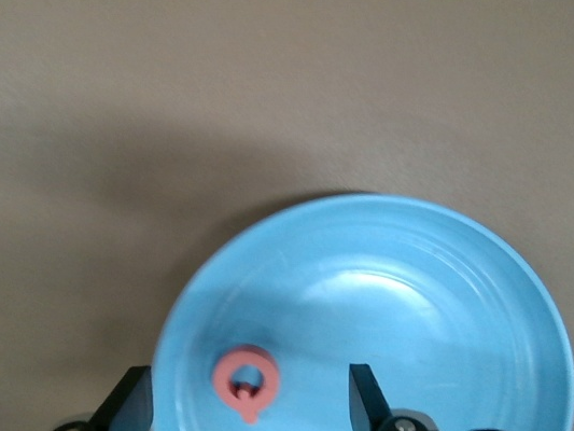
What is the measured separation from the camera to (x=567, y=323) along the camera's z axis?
0.218m

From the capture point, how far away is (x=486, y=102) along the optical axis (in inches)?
8.09

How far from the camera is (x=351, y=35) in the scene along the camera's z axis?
200 mm

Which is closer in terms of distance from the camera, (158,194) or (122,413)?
(122,413)

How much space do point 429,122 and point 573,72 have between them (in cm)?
7.4

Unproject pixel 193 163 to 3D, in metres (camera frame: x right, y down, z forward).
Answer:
(-0.046, -0.025, 0.202)

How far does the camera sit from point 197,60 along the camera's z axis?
0.650 ft

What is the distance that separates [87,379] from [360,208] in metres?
0.163

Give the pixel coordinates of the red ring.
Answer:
(243, 377)

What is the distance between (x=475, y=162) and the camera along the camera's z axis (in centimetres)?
20.8

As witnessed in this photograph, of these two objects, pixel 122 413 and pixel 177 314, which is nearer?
pixel 122 413

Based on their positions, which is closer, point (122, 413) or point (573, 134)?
point (122, 413)

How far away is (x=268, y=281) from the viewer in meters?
0.199

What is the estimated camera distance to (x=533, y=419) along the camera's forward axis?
0.657 feet

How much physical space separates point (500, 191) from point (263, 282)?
12.6 centimetres

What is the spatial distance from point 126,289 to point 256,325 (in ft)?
0.223

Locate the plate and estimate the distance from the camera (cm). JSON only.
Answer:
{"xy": [448, 322], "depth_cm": 20.4}

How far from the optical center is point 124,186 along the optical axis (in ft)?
0.662

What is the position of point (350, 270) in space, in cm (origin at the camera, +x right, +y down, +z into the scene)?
(3.1, 2.7, 20.3)
